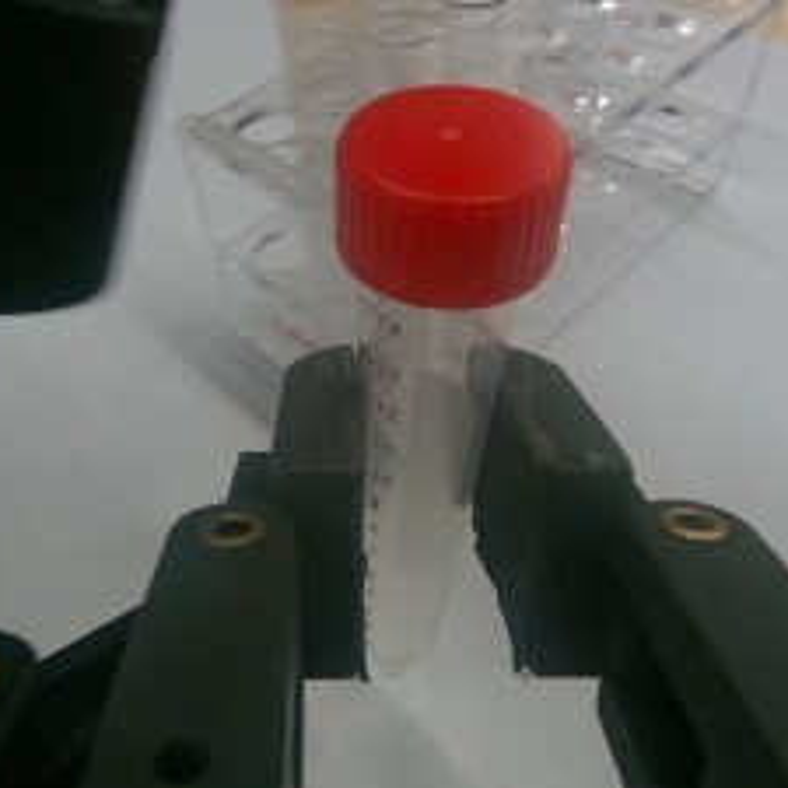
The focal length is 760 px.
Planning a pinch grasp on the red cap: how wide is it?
17 millimetres.

